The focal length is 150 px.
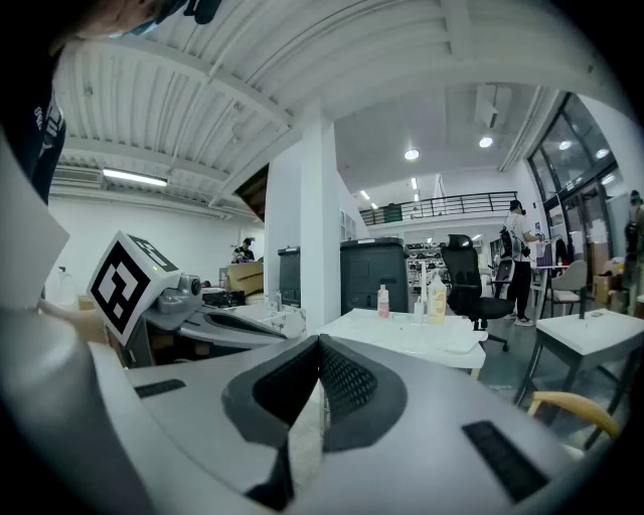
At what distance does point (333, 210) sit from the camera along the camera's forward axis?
1.134m

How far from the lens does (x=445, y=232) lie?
15.312 feet

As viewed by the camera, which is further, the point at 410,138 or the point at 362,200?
the point at 362,200

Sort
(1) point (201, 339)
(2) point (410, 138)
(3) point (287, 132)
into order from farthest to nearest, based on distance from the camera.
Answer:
(2) point (410, 138)
(3) point (287, 132)
(1) point (201, 339)

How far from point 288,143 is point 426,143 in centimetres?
510.9

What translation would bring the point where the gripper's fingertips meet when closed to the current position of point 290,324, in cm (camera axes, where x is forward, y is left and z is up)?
(83.5, 19.1, -35.7)

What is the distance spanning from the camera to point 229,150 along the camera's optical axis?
1.739m

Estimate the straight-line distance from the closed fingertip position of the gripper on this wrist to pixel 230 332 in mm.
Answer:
71

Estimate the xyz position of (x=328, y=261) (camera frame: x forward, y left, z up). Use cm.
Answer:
(105.1, -5.4, 0.4)

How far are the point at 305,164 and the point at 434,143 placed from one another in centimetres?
558.2

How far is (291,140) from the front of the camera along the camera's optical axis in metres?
1.492

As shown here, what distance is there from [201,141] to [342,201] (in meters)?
2.529

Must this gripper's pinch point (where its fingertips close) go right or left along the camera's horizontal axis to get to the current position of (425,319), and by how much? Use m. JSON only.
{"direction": "right", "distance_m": 0.593}

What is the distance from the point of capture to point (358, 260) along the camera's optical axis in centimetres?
117.8

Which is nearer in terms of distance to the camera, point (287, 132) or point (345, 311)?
point (345, 311)

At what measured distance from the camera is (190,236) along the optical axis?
291.5 cm

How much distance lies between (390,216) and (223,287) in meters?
6.125

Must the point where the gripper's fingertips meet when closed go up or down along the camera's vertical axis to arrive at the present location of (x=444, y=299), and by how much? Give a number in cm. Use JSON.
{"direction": "down", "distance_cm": 14.4}

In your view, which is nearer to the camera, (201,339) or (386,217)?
(201,339)

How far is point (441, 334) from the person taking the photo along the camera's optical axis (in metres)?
0.586

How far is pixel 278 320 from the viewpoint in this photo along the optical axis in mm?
867

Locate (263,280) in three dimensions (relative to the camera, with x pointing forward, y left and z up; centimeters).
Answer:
(202.7, 79.8, -25.7)

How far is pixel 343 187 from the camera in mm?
3193

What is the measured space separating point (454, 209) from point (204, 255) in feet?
26.235

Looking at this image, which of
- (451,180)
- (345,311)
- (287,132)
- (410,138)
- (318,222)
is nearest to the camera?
(318,222)

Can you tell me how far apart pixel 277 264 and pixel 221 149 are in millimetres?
1907

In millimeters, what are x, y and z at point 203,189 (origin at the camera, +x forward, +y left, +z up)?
(2614, 2509, 1550)
